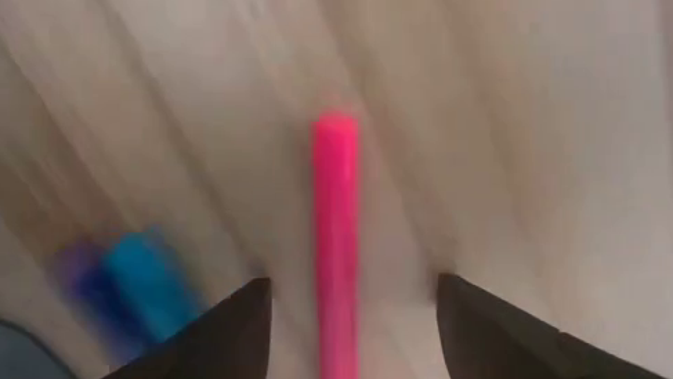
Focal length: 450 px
Compute the lateral displacement of the pink marker @ <336, 244> from the center of the fingertips. (Unit: m)
=> 0.006 to the left
the depth at the blue marker @ <140, 292>, in m? Just the number.
=> 0.108
So is the blue marker @ <140, 292> left of the fingers, or right of them?
=> left
Guess how far the pink marker @ <336, 244> is from the lens. (Unit: m) Just the number.
=> 0.101
how far up or down should you move the gripper, in its own frame, to line up on the pink marker @ <336, 244>, in m?
=> 0.015 up
